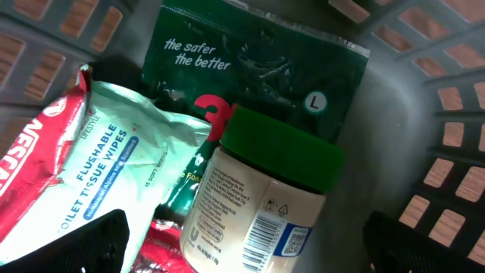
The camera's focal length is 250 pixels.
1. How far in front of the tool tip does the red Nescafe packet @ (x=23, y=205) sit along the gripper's pointing direction, ignoring sideways offset?
The red Nescafe packet @ (x=23, y=205): 1.9cm.
2. How far in front of the tool tip does the dark green packet @ (x=258, y=68) sit along the gripper's pointing direction, ignoring sideways offset?
The dark green packet @ (x=258, y=68): 9.7cm.
3. How far in front of the tool tip does the jar sit along the gripper's pointing direction, ignoring sideways offset?
The jar: 1.4cm.
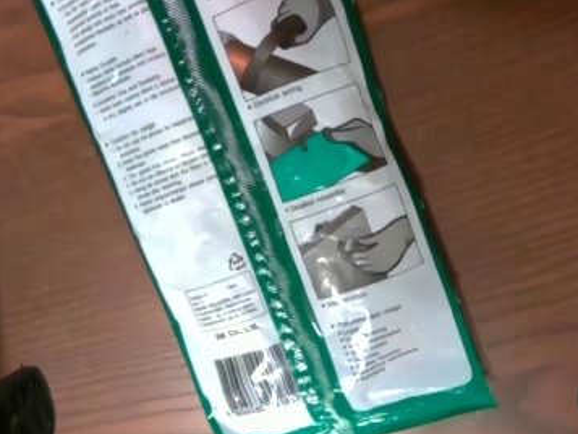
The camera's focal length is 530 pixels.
4. How far in front of the tool tip does the green glove pack @ (x=261, y=182) sit along the gripper's pointing direction, ignoring sideways offset?
The green glove pack @ (x=261, y=182): 14.6cm.
